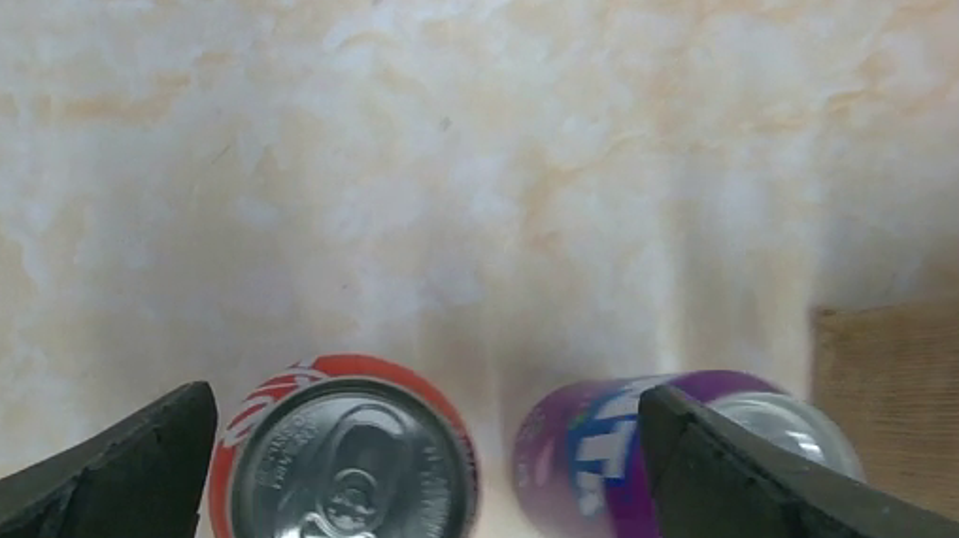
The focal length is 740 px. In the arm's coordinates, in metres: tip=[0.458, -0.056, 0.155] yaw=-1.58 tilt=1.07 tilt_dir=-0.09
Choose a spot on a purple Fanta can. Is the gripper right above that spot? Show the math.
Purple Fanta can: pixel (578, 459)
Where the gripper would land: (415, 411)
Offset right in the picture ~ 0.052 m
Offset up in the picture ~ -0.011 m
Picture right, in the arm's axes = (cos(yaw), sin(yaw)) = (cos(-1.58), sin(-1.58)) = (-0.009, -1.000)
Picture up, in the arm's axes = (-sin(yaw), cos(yaw)) = (1.000, -0.009)
Move = offset right * picture right + offset up * picture up = 0.052 * (-0.009, -1.000) + (-0.011) * (1.000, -0.009) = (-0.011, -0.052) m
Target = tip + move = (0.458, -0.056) + (-0.011, -0.052) = (0.447, -0.108) m
Length of the move = sqrt((-0.011)**2 + (-0.052)**2) = 0.053 m
Lined up (within 0.02 m)? 0.053 >= 0.02, so no
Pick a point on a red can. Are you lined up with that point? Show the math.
Red can: pixel (344, 493)
Where the gripper would land: (415, 411)
Offset right in the picture ~ -0.016 m
Offset up in the picture ~ -0.018 m
Picture right, in the arm's axes = (cos(yaw), sin(yaw)) = (cos(-1.58), sin(-1.58)) = (-0.009, -1.000)
Picture up, in the arm's axes = (-sin(yaw), cos(yaw)) = (1.000, -0.009)
Move = offset right * picture right + offset up * picture up = -0.016 * (-0.009, -1.000) + (-0.018) * (1.000, -0.009) = (-0.018, 0.016) m
Target = tip + move = (0.458, -0.056) + (-0.018, 0.016) = (0.440, -0.040) m
Length of the move = sqrt((-0.018)**2 + 0.016**2) = 0.024 m
Lined up (within 0.02 m)? 0.024 >= 0.02, so no
